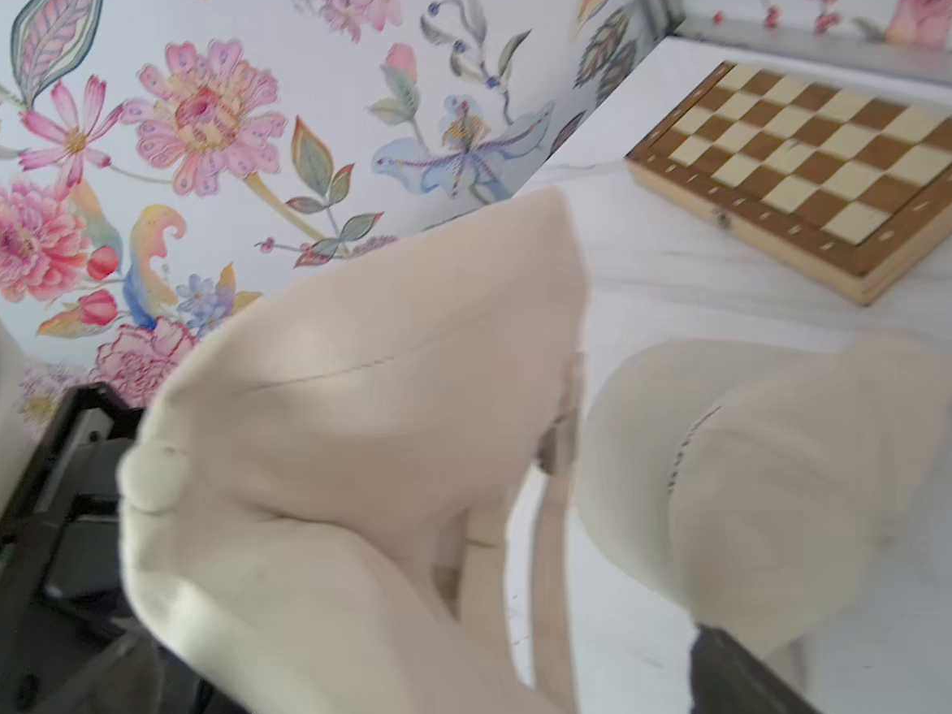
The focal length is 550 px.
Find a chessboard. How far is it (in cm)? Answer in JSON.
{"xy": [842, 179], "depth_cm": 37.7}
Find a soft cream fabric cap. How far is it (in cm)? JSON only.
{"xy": [756, 456], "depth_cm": 26.8}
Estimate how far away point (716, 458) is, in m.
0.285
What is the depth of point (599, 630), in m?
0.363
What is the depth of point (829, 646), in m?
0.292
